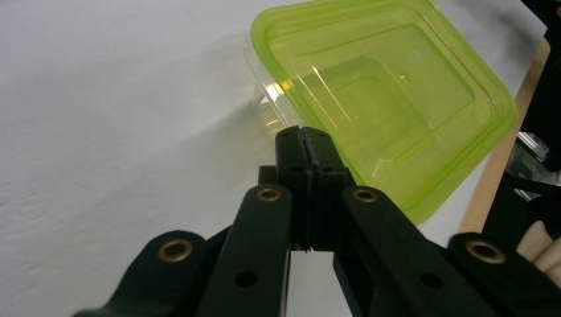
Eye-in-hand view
<question>Is the distance from the camera to the spot at pixel x=142, y=15 greater than the distance to the spot at pixel x=66, y=255? Yes or no?</question>
<answer>Yes</answer>
<question>Say whether the spot at pixel x=523, y=33 sits closer to the lens than the spot at pixel x=155, y=204 does. Yes or no?</question>
<answer>No</answer>
<question>Find the real distance, not the image one, between the spot at pixel x=207, y=148 and the spot at pixel x=102, y=205. Use a full sentence.</question>
<answer>The estimated distance from the spot at pixel x=102, y=205 to the spot at pixel x=207, y=148 is 2.0 in.</answer>
<question>Does the spot at pixel x=207, y=148 appear deeper in the image than the spot at pixel x=19, y=221? Yes or no?</question>
<answer>Yes</answer>
